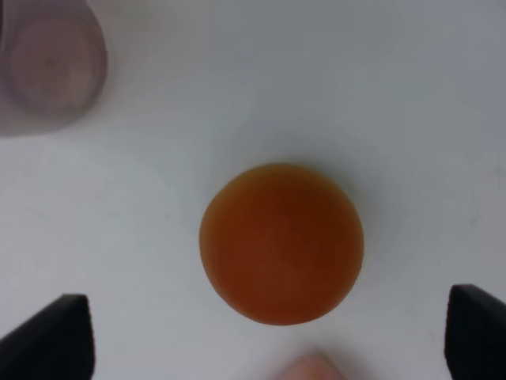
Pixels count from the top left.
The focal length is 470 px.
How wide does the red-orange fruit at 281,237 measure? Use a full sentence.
The span of the red-orange fruit at 281,237 from edge to edge is 6.8 cm.
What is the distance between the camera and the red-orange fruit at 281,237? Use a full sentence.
In this image, the depth of the red-orange fruit at 281,237 is roughly 18.8 cm.
